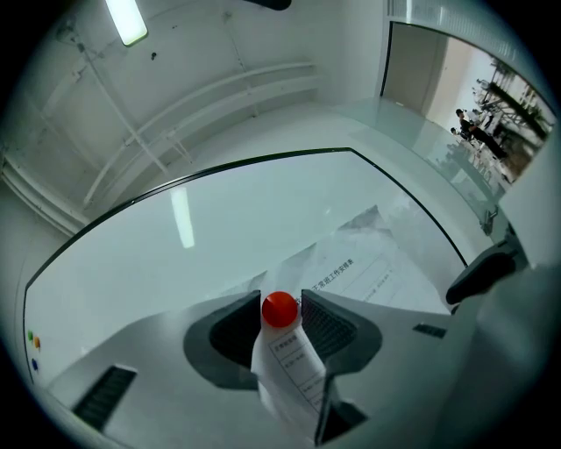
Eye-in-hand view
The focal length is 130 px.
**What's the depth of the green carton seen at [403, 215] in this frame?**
not in frame

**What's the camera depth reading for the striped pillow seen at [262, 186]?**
not in view

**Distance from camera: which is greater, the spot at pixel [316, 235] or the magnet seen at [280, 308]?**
the spot at pixel [316, 235]

